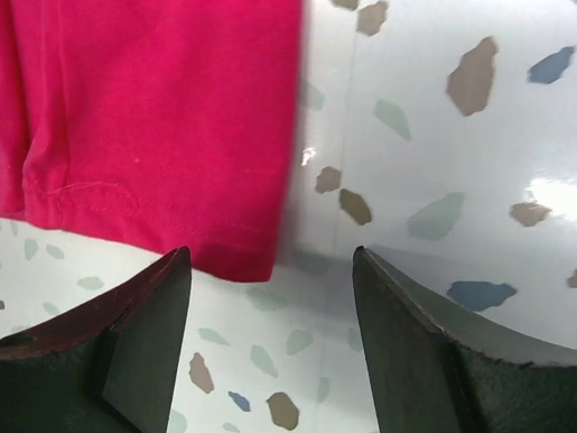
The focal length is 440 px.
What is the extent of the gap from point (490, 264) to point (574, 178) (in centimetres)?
3.3

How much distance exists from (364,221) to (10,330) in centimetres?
21.7

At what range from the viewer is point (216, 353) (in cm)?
19.1

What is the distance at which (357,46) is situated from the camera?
0.428ft

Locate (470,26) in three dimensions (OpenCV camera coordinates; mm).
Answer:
(49, -51, 119)

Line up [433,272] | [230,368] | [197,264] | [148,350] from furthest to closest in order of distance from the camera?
[230,368] → [197,264] → [433,272] → [148,350]

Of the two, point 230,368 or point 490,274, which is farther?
point 230,368

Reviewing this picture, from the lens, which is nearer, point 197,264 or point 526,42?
point 526,42

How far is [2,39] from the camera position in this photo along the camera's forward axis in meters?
0.17

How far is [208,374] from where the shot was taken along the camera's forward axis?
19.7 centimetres

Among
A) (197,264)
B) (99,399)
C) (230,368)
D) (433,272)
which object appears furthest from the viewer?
(230,368)

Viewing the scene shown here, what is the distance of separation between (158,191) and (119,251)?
45mm

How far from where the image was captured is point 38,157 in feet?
0.56

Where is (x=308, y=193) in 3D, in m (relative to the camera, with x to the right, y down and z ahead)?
(0.007, -0.008, 0.152)

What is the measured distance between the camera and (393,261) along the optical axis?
0.15 metres

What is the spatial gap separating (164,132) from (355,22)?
7.6 cm

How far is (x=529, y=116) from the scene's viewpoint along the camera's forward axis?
120 millimetres

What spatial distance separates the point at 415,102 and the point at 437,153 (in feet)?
0.05

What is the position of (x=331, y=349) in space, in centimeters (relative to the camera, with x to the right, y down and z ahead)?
(1.6, 5.0, 16.8)

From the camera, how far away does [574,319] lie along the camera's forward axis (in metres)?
0.13

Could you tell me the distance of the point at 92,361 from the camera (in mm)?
70

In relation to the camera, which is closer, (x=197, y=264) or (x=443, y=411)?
(x=443, y=411)
